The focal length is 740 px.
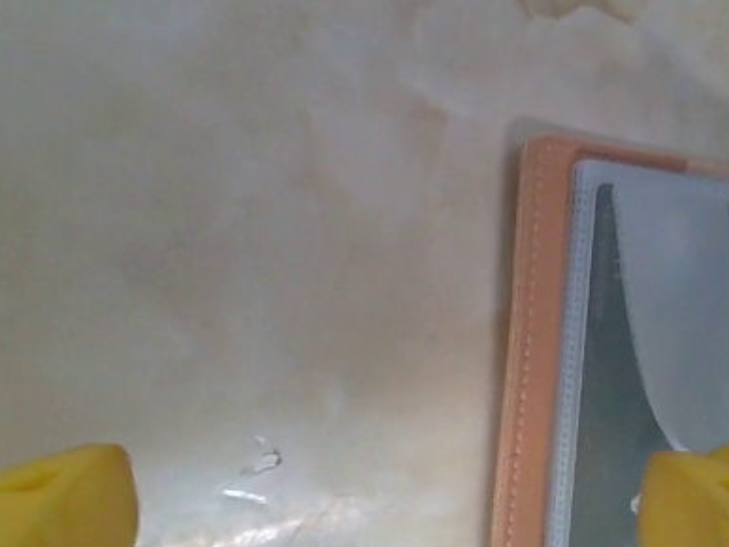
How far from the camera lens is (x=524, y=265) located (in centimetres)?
15.7

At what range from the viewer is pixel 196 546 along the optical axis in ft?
0.431

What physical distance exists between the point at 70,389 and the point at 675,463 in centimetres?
8.8

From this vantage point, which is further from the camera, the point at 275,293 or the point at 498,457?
the point at 498,457

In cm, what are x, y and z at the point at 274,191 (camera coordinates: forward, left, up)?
(13.3, 1.6, 1.5)

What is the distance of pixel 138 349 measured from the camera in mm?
123

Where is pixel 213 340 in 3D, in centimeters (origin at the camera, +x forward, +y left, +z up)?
(13.0, 2.6, -1.1)

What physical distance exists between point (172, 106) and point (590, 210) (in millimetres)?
92

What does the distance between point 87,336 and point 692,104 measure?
0.161 m

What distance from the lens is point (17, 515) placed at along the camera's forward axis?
74mm

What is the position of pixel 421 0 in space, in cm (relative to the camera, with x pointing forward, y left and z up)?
(14.6, -1.1, 5.5)

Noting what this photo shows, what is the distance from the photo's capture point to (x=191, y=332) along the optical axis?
0.127 meters

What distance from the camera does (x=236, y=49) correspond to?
0.127 meters

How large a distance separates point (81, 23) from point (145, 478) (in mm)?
74

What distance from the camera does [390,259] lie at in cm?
14.7

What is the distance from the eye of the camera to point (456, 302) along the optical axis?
0.156 meters

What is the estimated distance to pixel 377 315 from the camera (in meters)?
0.147

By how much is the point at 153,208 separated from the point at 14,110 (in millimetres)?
26

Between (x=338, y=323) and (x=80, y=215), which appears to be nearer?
(x=80, y=215)

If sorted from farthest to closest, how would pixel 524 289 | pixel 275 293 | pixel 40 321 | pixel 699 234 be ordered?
pixel 699 234
pixel 524 289
pixel 275 293
pixel 40 321

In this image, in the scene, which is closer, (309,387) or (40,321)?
(40,321)

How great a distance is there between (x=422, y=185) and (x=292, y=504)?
2.59 inches

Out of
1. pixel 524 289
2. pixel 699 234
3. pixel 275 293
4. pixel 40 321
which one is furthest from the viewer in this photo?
pixel 699 234
